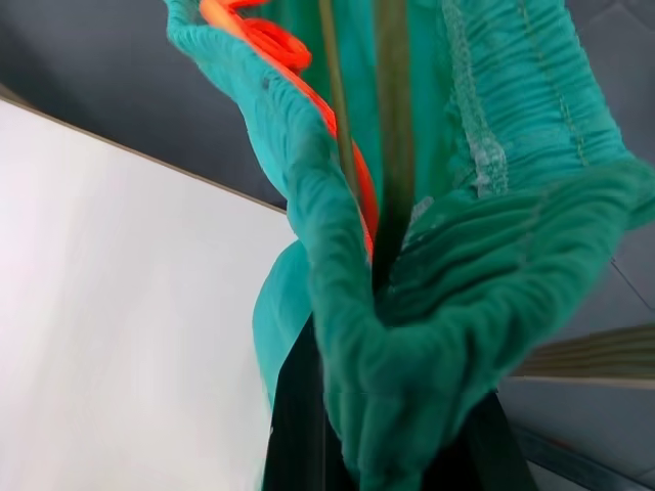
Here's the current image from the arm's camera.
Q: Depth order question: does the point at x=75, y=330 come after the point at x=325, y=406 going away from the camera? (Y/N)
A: Y.
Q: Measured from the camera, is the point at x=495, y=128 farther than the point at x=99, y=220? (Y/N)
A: N.
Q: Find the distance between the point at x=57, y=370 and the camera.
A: 286 millimeters.
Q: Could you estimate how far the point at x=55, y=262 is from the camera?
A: 313 millimeters.
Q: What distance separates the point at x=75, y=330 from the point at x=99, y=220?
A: 87 millimeters.
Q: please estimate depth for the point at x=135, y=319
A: 290 millimeters.
